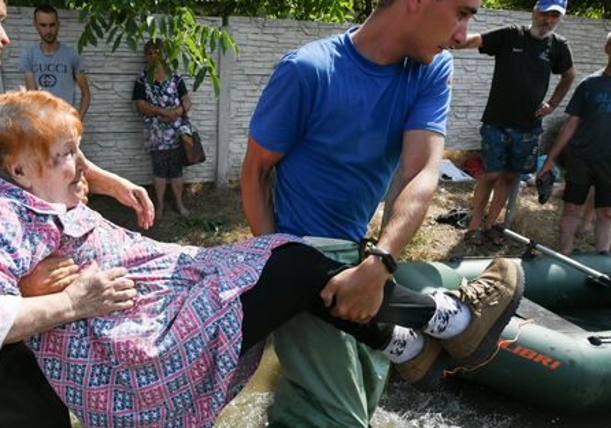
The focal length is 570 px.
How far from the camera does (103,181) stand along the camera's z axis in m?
2.34

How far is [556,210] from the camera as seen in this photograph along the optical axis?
731 cm

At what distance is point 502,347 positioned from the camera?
143 inches

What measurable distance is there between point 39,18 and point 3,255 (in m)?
4.63

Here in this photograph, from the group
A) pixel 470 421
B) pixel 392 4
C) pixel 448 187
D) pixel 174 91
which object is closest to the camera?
pixel 392 4

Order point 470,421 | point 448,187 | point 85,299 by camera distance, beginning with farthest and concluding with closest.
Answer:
point 448,187 > point 470,421 > point 85,299

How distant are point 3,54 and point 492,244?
5248 millimetres

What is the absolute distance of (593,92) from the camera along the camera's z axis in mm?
5549

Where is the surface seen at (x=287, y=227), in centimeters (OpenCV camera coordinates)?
(-8, 6, 230)

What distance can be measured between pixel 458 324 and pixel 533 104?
3887 millimetres

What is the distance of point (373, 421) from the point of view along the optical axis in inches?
137

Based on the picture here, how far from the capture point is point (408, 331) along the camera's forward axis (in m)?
2.26

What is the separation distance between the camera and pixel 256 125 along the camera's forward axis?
2188 millimetres

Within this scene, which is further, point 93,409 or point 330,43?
point 330,43

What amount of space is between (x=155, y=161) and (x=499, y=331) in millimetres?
4629

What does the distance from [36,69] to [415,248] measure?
411 centimetres

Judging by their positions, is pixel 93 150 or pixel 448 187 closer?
pixel 93 150

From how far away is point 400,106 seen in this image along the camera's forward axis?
2154 millimetres

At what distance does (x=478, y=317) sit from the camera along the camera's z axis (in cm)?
227

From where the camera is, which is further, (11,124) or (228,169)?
(228,169)

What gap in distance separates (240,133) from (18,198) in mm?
5474

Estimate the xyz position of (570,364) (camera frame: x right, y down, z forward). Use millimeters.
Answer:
(1614, 924, 3556)

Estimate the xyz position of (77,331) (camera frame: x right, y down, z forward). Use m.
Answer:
(-0.70, 0.36, 1.69)
